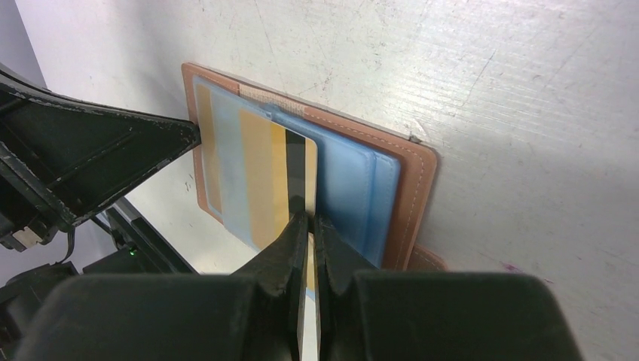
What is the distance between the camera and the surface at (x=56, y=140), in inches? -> 6 in
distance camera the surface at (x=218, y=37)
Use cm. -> 16 cm
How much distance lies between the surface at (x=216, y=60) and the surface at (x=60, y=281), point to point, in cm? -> 33 cm
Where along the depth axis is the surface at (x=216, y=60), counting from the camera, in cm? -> 17 cm
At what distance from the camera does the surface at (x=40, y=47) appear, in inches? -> 16 in
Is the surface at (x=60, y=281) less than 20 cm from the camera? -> nope
